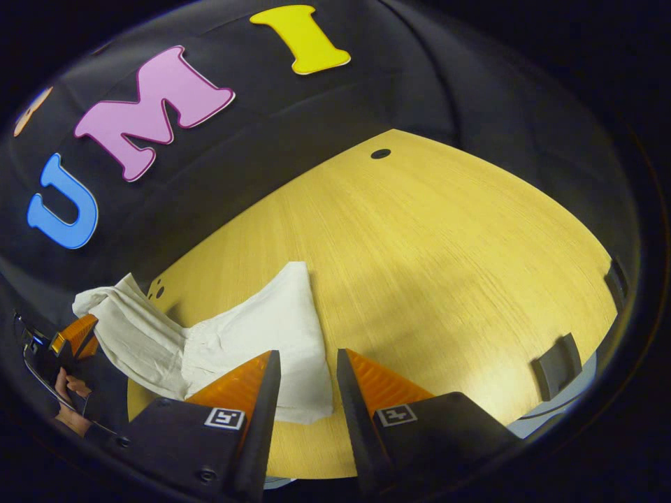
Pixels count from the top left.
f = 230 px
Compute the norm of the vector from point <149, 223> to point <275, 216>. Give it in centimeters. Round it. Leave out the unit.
41
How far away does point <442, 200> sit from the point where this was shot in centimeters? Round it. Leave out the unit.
34
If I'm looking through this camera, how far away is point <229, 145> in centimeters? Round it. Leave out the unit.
48
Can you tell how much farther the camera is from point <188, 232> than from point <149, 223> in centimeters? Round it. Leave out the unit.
11
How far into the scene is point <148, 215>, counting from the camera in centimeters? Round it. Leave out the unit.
48
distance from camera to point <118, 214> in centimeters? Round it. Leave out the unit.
41
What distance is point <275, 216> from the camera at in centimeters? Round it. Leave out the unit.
55
